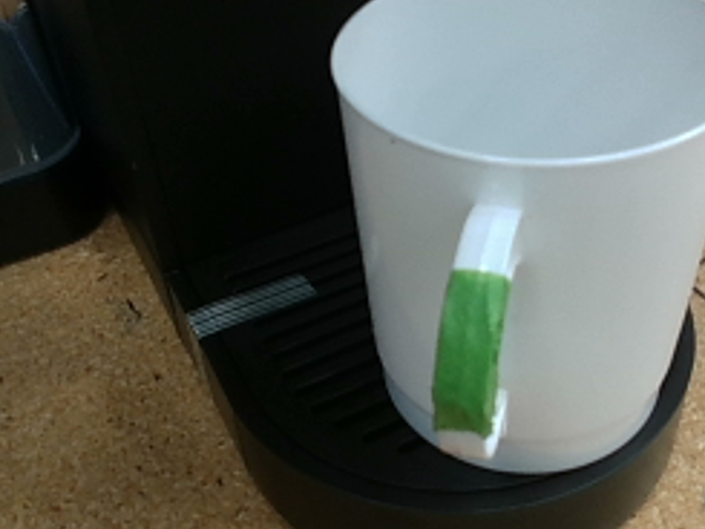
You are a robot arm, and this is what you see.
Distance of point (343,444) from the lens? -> Around 7.5 inches.
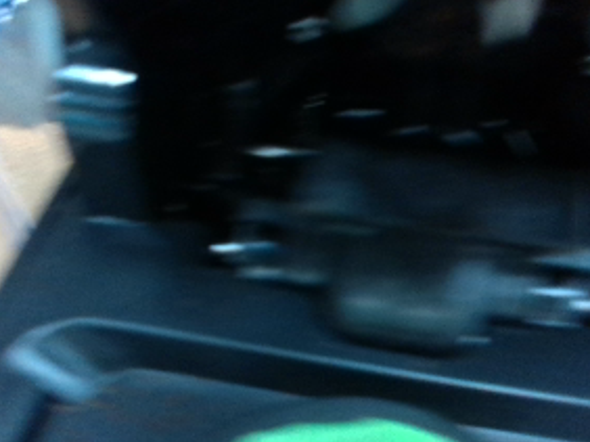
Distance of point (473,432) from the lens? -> Around 3.5 inches.
